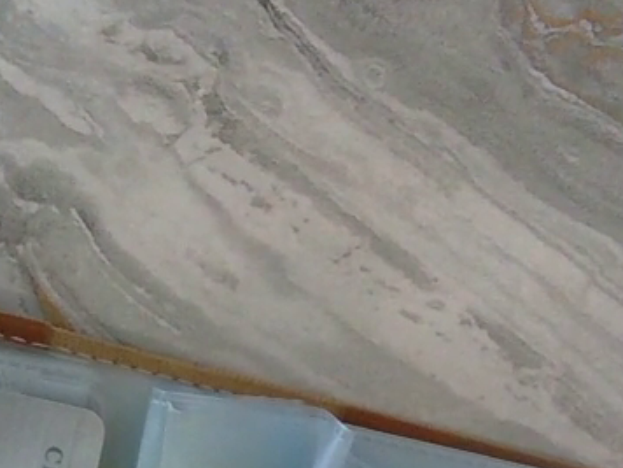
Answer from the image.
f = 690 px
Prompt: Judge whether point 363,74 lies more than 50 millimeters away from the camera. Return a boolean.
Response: true

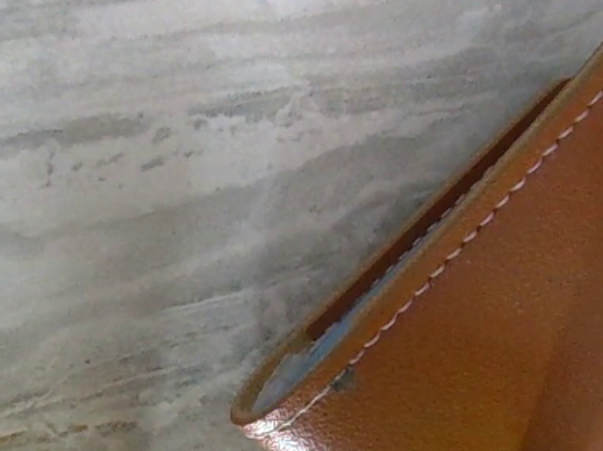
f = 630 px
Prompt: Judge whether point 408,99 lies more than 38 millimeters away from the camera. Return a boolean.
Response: true

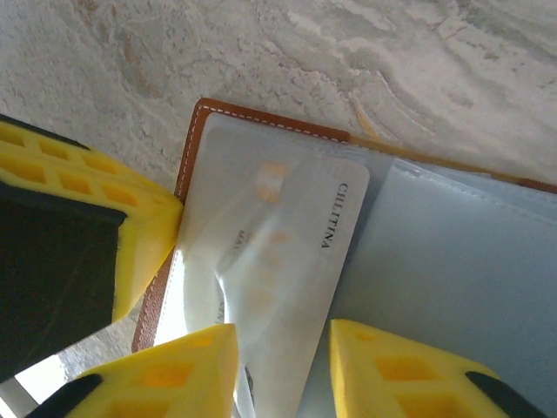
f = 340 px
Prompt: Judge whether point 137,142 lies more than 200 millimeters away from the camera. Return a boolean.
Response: false

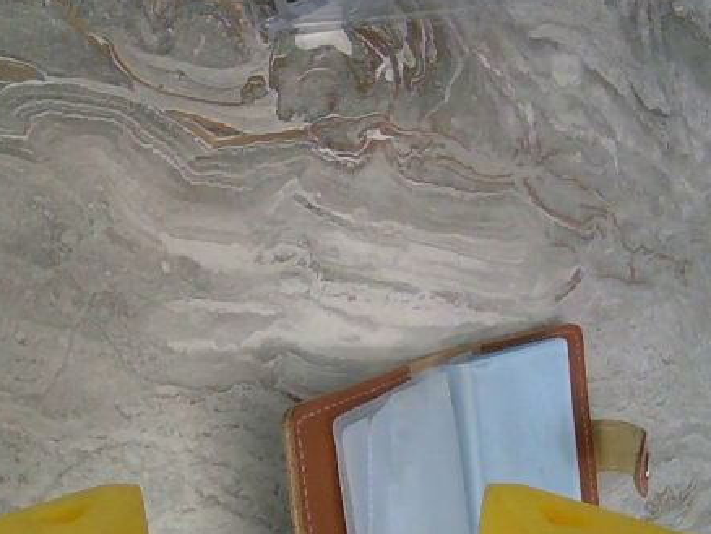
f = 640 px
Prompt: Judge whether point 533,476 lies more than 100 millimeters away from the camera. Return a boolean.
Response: true

